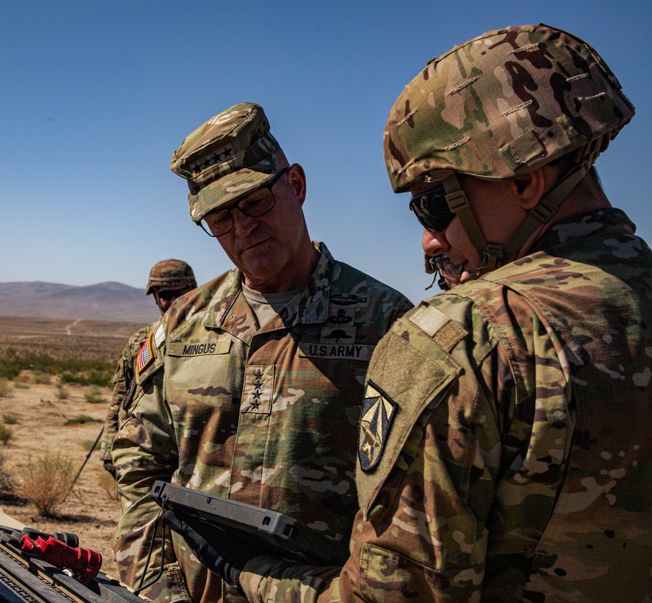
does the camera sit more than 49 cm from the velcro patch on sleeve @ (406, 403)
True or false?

True.

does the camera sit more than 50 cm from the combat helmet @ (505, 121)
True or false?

True.

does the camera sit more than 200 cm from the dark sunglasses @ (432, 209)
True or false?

False.

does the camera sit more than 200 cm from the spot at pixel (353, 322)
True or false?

False.

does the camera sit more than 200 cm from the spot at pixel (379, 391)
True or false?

False.

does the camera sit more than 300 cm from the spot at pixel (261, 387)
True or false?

False.

